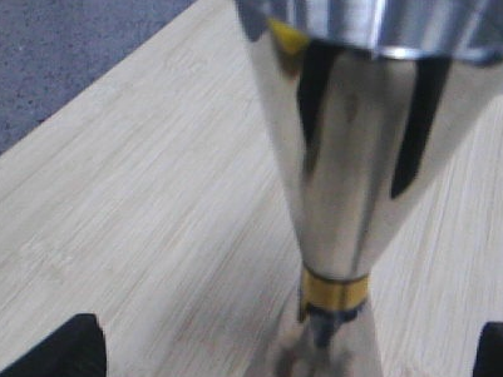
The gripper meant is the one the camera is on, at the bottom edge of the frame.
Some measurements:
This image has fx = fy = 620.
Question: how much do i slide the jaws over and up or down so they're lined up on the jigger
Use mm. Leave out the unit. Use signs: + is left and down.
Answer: (-17, -58)

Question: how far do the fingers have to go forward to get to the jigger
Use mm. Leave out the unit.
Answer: 17

